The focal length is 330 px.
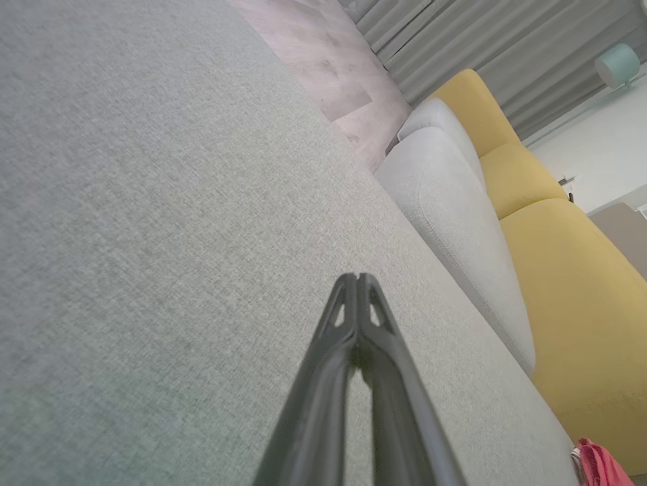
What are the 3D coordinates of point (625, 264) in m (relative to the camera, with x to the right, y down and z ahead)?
(0.941, 0.064, 0.919)

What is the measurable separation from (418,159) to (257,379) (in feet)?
3.020

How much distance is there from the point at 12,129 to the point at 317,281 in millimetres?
154

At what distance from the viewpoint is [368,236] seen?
0.287 m

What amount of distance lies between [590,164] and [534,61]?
1.496 m

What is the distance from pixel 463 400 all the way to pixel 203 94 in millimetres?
306

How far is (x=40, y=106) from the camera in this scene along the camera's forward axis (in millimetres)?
146

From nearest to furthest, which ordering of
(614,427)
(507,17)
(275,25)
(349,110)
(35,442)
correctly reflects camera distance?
(35,442), (614,427), (275,25), (349,110), (507,17)

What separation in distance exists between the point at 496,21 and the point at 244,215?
368.4 cm

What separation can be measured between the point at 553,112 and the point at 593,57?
1.721 feet

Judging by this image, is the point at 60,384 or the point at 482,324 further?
the point at 482,324

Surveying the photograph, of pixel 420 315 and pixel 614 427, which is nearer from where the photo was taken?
pixel 420 315

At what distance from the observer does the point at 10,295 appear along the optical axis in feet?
0.358

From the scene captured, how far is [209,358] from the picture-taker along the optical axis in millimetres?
141

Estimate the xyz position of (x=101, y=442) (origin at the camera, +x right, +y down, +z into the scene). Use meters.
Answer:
(-0.071, 0.064, 0.106)

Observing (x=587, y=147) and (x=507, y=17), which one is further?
(x=507, y=17)

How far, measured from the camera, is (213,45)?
277 millimetres

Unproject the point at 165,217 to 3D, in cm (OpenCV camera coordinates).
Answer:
(-7.3, -1.2, 16.0)

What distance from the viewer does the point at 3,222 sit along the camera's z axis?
0.117 m

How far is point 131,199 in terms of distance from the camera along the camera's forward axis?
6.00 inches

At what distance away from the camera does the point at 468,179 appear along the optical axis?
1.127 m

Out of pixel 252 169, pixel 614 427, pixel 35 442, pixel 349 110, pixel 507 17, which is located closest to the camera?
pixel 35 442

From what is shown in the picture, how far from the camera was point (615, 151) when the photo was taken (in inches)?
74.13
